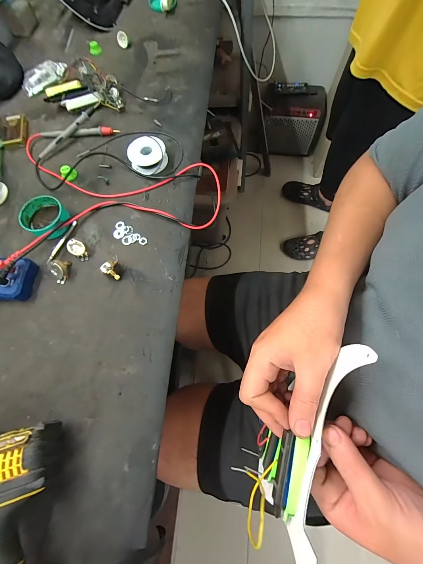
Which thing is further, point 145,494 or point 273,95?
point 273,95

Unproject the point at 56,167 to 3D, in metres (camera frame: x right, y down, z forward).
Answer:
(-0.260, -0.193, 0.397)

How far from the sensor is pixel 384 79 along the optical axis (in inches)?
19.52

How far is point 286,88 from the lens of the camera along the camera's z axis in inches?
46.51

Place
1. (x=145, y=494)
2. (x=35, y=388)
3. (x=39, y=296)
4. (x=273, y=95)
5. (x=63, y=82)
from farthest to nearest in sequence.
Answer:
(x=273, y=95) → (x=63, y=82) → (x=39, y=296) → (x=35, y=388) → (x=145, y=494)

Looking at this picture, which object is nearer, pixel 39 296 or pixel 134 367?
pixel 134 367

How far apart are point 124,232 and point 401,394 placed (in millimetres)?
381

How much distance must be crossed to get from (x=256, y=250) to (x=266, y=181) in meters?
0.432

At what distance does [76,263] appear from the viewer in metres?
0.342

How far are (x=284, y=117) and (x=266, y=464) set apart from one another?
1.449 m

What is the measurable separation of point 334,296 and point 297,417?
0.406 ft

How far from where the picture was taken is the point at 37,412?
27.6cm

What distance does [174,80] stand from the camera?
0.472 m

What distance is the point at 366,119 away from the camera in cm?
69.5

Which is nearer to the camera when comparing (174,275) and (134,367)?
(134,367)

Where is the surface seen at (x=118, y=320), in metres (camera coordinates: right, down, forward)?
(-0.123, 0.051, 0.312)

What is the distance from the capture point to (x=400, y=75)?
1.552 ft

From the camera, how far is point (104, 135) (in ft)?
1.395

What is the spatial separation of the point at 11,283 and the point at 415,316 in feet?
1.520

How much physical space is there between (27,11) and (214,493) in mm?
1030

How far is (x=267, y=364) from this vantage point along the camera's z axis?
23.3 centimetres

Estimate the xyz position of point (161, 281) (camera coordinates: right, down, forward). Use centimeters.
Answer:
(-7.0, -0.1, 33.2)

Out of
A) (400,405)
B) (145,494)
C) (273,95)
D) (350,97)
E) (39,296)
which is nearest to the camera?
(400,405)
